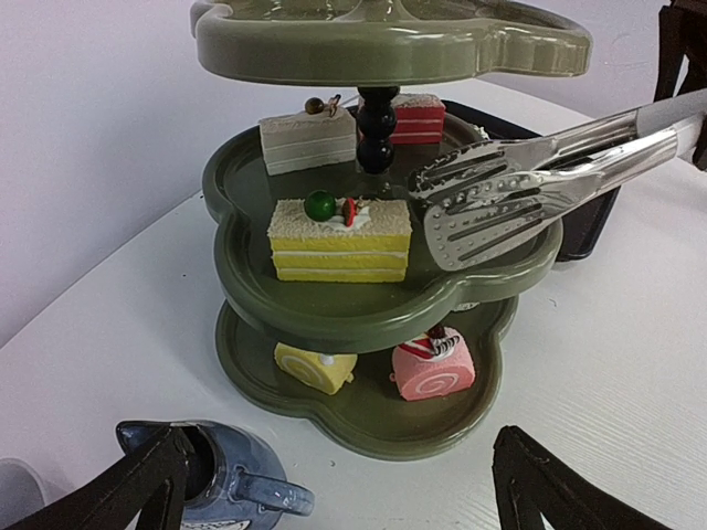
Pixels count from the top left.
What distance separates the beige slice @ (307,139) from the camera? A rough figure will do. 26 centimetres
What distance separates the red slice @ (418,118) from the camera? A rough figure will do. 27 centimetres
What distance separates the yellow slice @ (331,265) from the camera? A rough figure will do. 18 centimetres
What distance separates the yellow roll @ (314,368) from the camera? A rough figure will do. 26 centimetres
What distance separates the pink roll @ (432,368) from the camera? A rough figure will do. 25 centimetres
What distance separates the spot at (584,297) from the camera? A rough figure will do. 33 centimetres
